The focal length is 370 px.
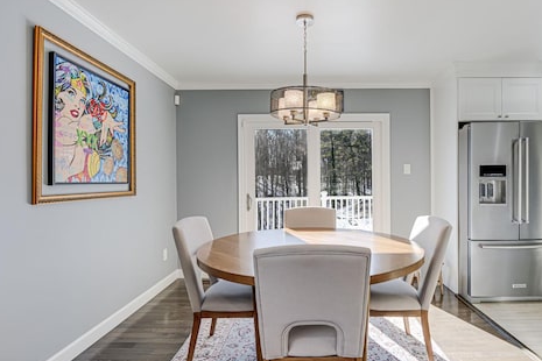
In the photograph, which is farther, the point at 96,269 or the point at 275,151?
the point at 275,151

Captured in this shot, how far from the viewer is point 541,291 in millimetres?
3318

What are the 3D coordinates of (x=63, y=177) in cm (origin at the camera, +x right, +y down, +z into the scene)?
(-128, -2, 243)

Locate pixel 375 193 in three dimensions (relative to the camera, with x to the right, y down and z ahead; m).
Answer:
(1.26, 0.16, 4.30)

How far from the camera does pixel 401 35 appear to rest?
286 centimetres

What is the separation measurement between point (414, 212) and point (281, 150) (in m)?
1.75

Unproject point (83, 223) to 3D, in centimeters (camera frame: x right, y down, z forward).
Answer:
(-129, 29, 269)

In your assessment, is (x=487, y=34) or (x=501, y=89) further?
(x=501, y=89)

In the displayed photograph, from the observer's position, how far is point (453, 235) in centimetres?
359

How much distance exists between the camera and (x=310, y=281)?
1.55 meters

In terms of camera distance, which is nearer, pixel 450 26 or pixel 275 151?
pixel 450 26

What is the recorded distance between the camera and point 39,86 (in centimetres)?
222

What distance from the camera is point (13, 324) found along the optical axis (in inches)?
81.4

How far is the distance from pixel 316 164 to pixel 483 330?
7.89ft

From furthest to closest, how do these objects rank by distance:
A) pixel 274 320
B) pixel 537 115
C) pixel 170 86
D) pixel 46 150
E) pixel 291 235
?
pixel 170 86, pixel 537 115, pixel 291 235, pixel 46 150, pixel 274 320

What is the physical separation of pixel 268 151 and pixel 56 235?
253 cm

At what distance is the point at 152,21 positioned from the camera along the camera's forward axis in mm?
2765

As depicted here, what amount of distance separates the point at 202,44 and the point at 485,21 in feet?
7.31

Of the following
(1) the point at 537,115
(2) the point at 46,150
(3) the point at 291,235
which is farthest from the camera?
(1) the point at 537,115

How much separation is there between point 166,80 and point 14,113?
219 cm

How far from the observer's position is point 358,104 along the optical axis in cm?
430

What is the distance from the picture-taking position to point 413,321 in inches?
114

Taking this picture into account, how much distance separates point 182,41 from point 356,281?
2492mm
